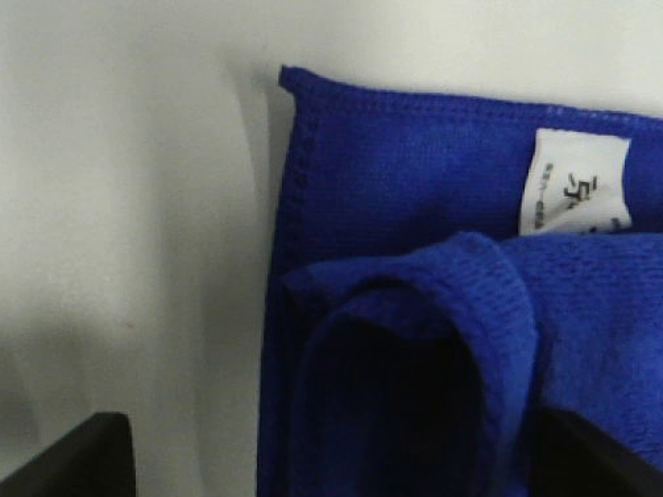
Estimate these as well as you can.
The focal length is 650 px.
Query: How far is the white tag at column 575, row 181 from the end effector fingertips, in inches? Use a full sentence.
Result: The white tag at column 575, row 181 lies roughly 3.3 in from the fingertips.
